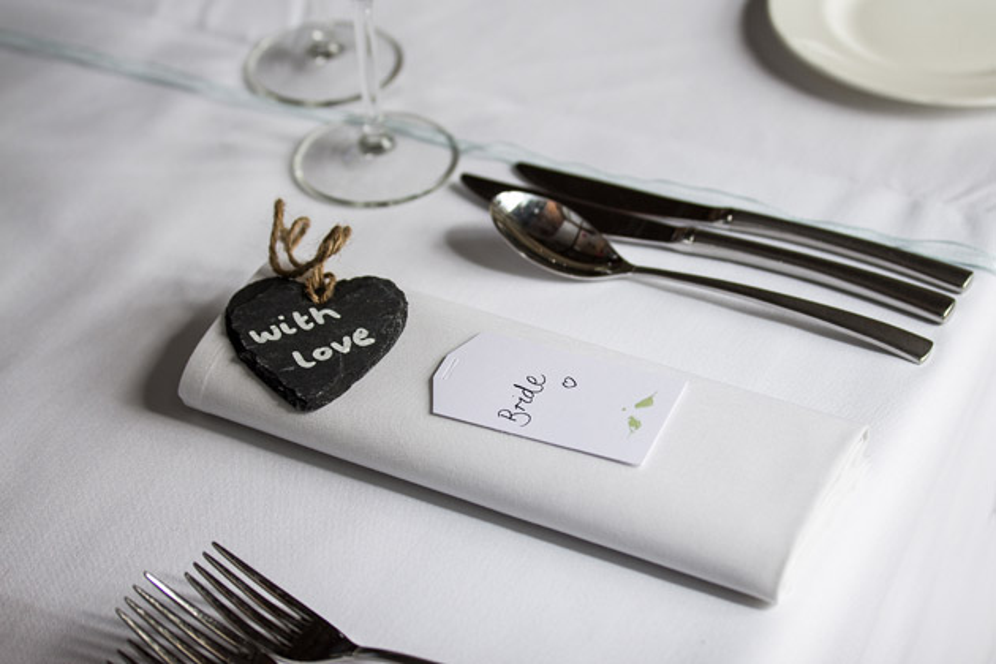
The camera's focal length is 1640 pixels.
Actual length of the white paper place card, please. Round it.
about 0.08 metres

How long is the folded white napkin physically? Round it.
about 0.21 metres

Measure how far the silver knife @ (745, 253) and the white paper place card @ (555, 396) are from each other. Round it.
about 0.12 metres

